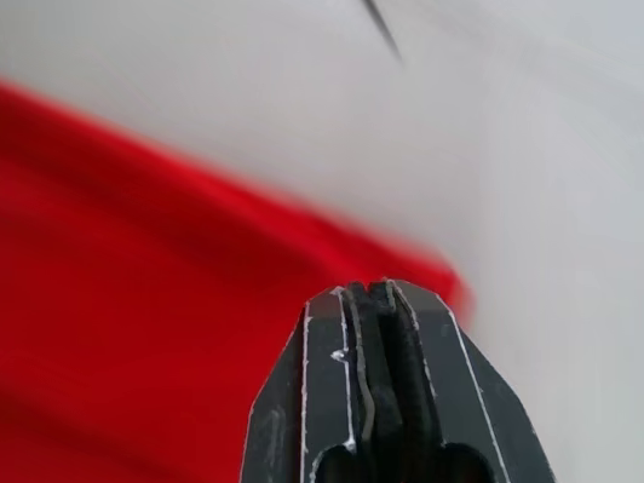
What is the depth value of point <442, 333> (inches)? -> Roughly 2.7 inches from the viewpoint.
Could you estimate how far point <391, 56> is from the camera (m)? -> Roughly 0.166 metres.
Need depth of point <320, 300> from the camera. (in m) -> About 0.079 metres.
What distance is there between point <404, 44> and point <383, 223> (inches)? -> Estimated: 2.8 inches.
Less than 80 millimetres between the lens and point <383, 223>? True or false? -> False
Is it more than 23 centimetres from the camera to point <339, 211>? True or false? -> False
